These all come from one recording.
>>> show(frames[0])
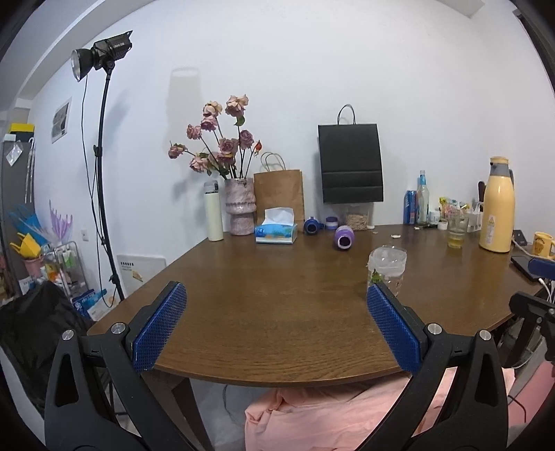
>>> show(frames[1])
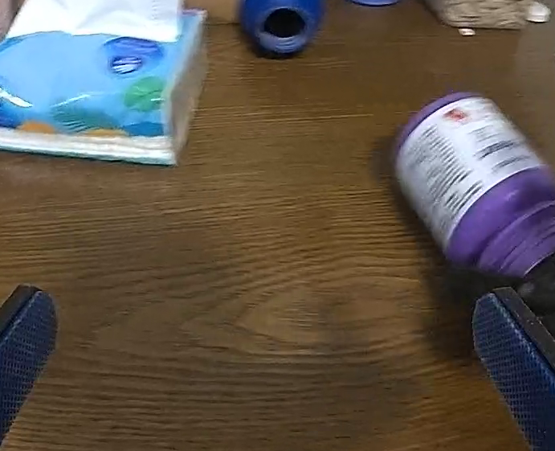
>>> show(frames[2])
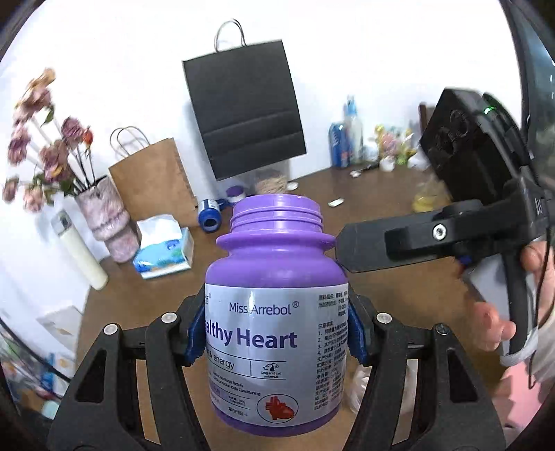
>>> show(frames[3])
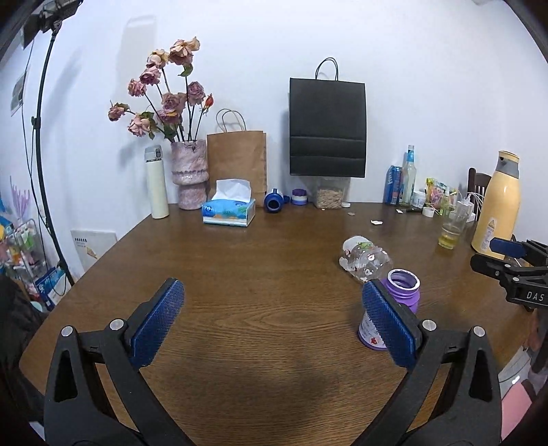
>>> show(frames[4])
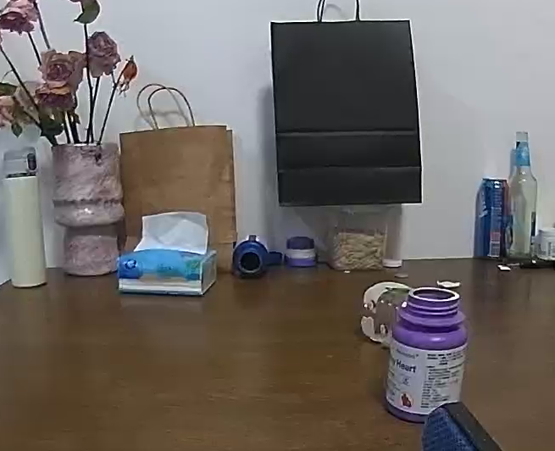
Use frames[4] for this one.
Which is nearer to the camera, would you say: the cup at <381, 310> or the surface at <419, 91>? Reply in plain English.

Of the two, the cup at <381, 310> and the surface at <419, 91>, the one nearest the camera is the cup at <381, 310>.

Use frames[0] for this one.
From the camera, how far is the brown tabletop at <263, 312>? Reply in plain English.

Along the camera's viewing axis, the brown tabletop at <263, 312> is 340 millimetres out.

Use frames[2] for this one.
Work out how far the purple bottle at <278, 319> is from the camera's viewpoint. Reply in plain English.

The purple bottle at <278, 319> lies at roughly 67 millimetres from the camera.

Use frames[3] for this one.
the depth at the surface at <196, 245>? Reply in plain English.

The camera depth at the surface at <196, 245> is 470 millimetres.

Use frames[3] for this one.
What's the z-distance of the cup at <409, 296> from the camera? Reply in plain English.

The cup at <409, 296> is at a depth of 183 millimetres.

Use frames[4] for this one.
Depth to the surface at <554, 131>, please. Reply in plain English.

The photo places the surface at <554, 131> at a depth of 1044 millimetres.

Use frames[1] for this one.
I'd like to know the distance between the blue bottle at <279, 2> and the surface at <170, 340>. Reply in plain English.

Between the blue bottle at <279, 2> and the surface at <170, 340>, the distance is 234 millimetres.

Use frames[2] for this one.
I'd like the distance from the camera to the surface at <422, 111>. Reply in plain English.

The camera is separated from the surface at <422, 111> by 727 millimetres.

